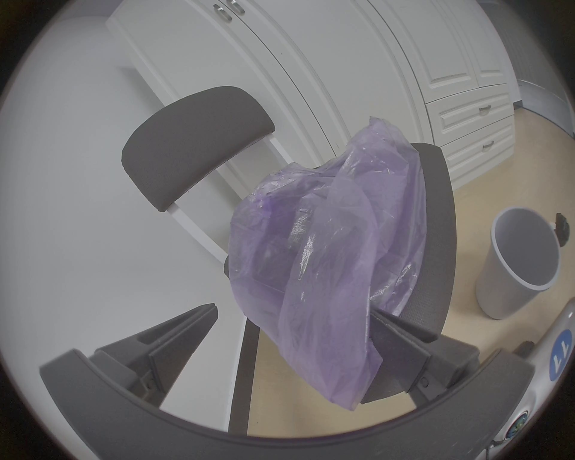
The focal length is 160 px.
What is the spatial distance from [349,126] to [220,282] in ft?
2.500

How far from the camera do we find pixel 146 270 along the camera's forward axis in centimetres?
37.4

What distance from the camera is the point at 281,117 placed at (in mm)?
425

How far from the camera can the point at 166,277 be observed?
42.5cm

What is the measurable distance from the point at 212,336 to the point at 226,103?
2.409ft

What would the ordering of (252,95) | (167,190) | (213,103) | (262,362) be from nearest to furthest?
1. (167,190)
2. (213,103)
3. (252,95)
4. (262,362)

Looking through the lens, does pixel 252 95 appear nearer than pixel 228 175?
Yes

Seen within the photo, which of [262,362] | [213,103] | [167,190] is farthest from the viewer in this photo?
[262,362]

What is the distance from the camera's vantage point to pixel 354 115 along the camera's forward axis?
40.3 centimetres

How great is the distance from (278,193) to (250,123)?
9.17 inches

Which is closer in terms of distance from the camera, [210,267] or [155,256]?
[155,256]

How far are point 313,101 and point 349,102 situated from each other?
0.372 feet

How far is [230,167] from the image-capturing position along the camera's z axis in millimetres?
535

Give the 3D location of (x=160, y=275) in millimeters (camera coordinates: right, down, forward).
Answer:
(-411, 147, 410)

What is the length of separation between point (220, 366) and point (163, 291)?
1.082 feet

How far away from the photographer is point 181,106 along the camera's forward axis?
259mm

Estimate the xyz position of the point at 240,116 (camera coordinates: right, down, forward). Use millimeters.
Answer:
(-121, -296, 339)

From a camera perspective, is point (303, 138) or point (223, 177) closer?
point (303, 138)

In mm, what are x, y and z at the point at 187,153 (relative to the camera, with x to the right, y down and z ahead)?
(-215, -166, 278)

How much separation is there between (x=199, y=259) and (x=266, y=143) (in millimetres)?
499

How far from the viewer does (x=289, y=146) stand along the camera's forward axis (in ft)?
1.586

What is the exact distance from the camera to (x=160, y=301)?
37.3 cm

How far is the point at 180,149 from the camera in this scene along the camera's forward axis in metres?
0.269
